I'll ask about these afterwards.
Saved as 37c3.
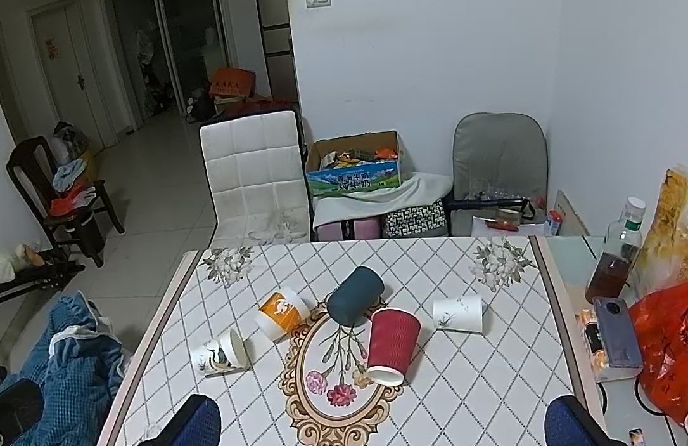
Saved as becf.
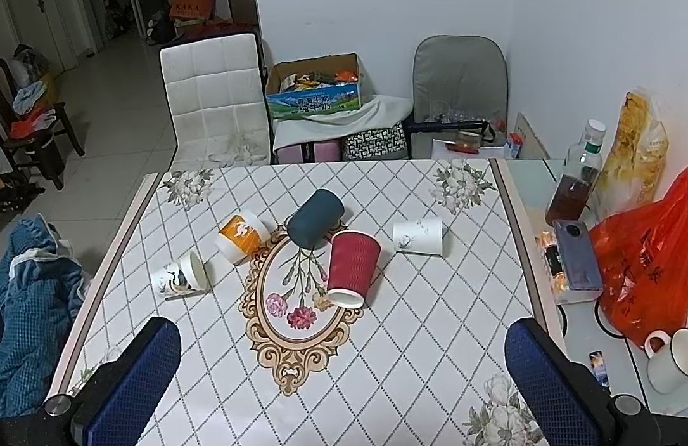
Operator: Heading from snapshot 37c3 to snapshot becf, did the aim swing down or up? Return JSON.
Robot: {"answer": "down"}
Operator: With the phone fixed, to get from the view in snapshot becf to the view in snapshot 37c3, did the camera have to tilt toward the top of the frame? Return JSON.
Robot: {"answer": "yes"}
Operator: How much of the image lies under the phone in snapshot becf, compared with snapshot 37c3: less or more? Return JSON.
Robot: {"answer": "more"}
